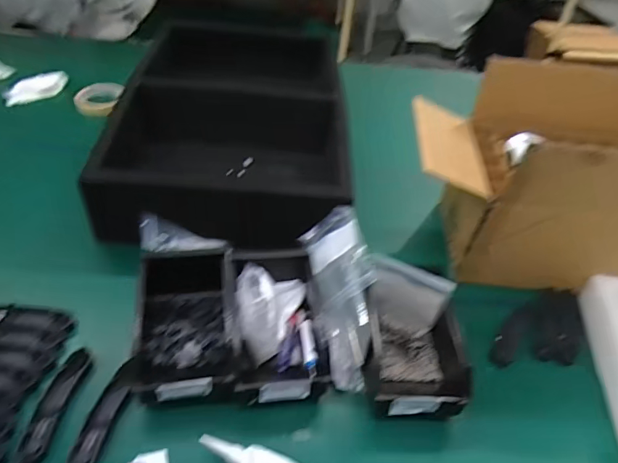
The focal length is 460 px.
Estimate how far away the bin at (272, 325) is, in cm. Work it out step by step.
Edge pixels: (276, 254), (274, 402)
Real span ≈ 17.6 cm
Span in the image = sqrt((276 - 274)^2 + (402 - 254)^2) = 148 px
Distance = focal length * real span / span in the image = 460 * 17.6 / 148 = 54.7 cm
